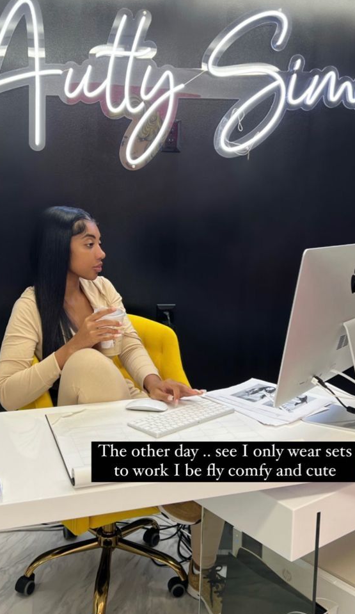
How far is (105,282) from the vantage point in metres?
3.29

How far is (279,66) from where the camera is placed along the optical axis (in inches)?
139

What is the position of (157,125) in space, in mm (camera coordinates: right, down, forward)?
(-104, -955, 3304)

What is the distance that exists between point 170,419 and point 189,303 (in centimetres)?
153

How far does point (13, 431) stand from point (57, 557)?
101 centimetres

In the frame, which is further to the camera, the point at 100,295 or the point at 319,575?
the point at 100,295

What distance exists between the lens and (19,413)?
218 cm

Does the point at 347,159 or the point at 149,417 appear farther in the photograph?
the point at 347,159

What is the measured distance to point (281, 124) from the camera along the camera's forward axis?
360 cm

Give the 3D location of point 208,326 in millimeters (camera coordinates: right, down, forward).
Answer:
(180, 114, 3660)

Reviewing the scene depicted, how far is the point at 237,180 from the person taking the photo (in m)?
3.56

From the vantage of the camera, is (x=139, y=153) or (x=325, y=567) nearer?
(x=325, y=567)

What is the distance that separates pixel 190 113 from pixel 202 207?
1.66ft

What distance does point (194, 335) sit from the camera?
363cm

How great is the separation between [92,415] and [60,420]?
4.4 inches

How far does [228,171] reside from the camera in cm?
353

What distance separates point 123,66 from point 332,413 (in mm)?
2017

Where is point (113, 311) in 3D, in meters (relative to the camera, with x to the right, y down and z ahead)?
(-0.30, 0.02, 2.96)

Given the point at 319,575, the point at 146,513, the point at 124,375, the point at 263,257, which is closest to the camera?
the point at 319,575

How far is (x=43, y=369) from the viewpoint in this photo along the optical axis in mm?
2696

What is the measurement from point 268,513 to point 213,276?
1.92 metres

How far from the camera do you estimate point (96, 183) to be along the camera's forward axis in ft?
10.7

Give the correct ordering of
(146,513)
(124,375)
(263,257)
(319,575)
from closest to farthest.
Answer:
1. (319,575)
2. (146,513)
3. (124,375)
4. (263,257)
